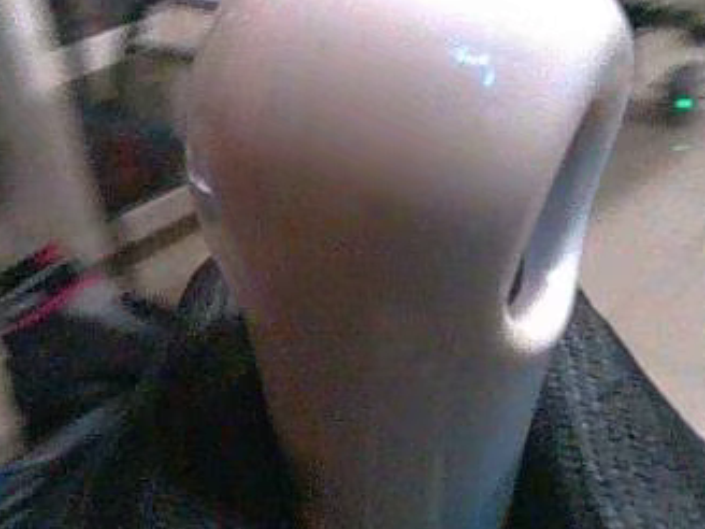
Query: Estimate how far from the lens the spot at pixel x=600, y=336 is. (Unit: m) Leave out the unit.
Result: 0.073
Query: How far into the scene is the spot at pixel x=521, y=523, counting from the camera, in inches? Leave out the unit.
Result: 2.8
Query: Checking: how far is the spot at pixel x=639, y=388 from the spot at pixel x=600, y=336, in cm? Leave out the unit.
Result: 0.5
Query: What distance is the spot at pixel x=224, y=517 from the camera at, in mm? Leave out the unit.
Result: 60
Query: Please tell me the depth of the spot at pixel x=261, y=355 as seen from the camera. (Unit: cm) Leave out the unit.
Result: 6.1
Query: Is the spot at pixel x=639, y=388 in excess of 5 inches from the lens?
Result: Nope
